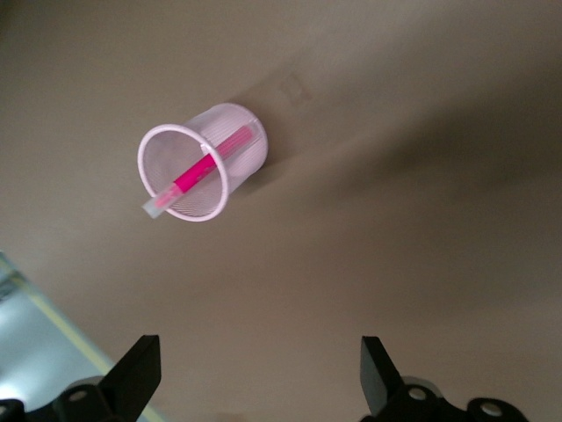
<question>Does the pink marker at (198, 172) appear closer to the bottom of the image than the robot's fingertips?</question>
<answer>No</answer>
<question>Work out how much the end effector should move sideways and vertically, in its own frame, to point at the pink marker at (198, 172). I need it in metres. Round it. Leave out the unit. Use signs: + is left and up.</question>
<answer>(0.06, 0.09)</answer>
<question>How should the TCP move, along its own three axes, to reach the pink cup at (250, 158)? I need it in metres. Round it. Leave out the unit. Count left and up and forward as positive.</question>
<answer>(0.02, 0.10, 0.15)</answer>
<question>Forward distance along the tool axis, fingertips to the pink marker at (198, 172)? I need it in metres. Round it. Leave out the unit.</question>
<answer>0.13</answer>
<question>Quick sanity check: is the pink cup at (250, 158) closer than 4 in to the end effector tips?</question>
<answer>No</answer>
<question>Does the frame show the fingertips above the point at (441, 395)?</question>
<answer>Yes</answer>
